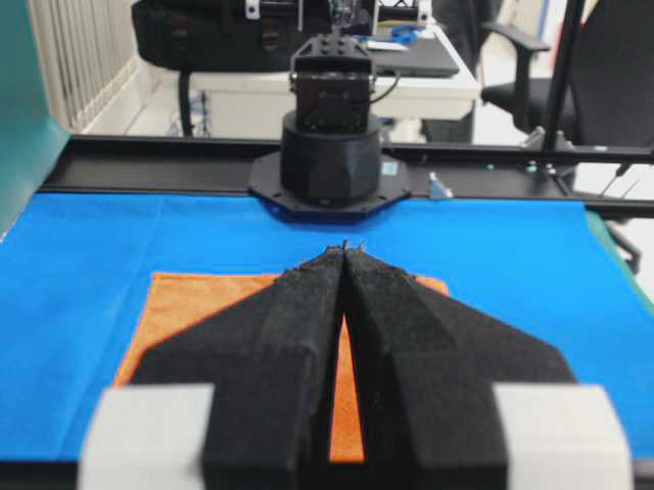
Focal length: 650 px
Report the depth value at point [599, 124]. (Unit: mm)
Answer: around 1613 mm
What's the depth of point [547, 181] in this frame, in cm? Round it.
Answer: around 88 cm
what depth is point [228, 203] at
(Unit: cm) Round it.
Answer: around 81 cm
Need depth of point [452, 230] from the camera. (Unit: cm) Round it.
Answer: around 76 cm
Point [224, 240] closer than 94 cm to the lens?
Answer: yes
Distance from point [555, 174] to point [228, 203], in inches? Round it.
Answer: around 18 in
